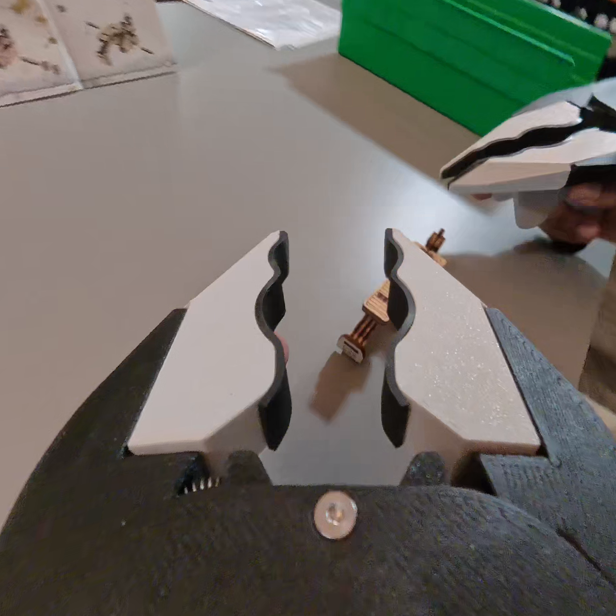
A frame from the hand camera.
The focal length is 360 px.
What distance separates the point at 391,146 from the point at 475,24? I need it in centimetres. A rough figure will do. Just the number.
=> 15
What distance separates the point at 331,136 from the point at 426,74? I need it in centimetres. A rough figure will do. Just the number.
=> 17
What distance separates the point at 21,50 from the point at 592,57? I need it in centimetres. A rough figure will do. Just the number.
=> 60
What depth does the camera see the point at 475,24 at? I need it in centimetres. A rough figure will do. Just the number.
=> 31
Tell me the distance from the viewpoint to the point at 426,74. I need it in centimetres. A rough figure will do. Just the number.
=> 38
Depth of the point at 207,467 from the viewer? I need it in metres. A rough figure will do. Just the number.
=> 0.07
